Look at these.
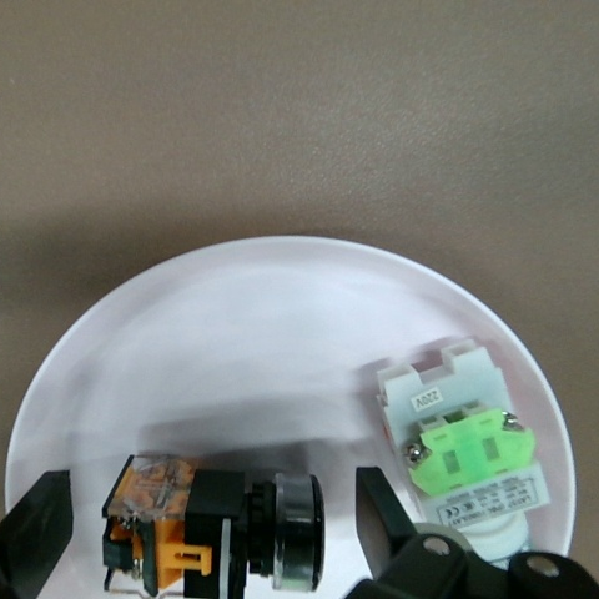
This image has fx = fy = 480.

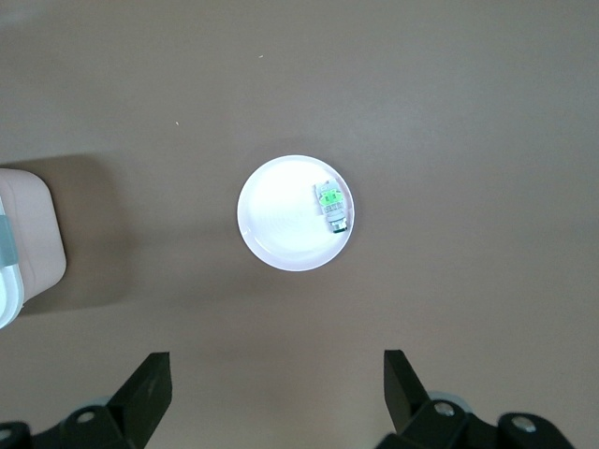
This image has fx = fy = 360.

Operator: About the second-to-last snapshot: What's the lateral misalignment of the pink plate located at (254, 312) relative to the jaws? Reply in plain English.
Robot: About 1.4 cm to the right, I think.
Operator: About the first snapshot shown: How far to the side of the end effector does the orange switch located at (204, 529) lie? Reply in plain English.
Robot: 0.1 cm to the left, roughly.
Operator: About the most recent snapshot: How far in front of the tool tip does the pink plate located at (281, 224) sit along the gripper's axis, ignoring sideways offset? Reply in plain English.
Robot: I'd say 42.9 cm.
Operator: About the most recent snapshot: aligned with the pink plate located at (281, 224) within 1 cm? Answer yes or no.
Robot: no
